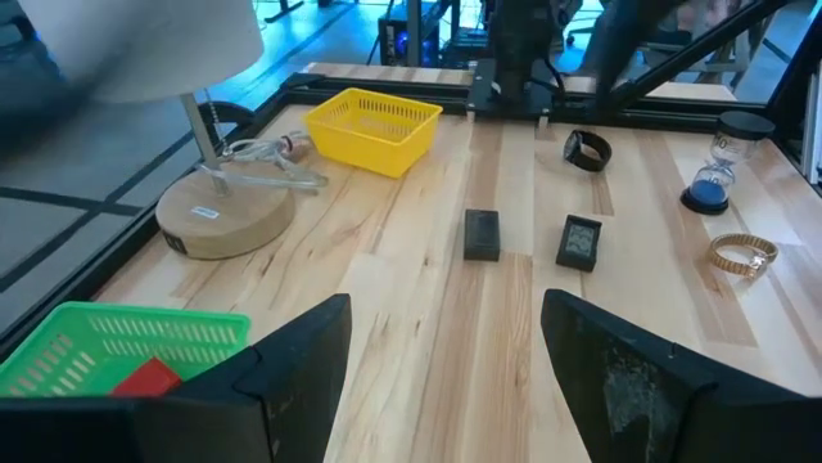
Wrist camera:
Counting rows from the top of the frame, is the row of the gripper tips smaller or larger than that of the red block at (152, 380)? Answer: Smaller.
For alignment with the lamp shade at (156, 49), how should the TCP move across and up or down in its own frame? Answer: Left by 20 centimeters, then up by 8 centimeters.
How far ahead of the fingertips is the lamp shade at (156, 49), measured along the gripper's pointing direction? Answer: About 23 centimeters.
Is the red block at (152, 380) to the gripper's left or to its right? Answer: Left.
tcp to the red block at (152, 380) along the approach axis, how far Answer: About 15 centimeters.
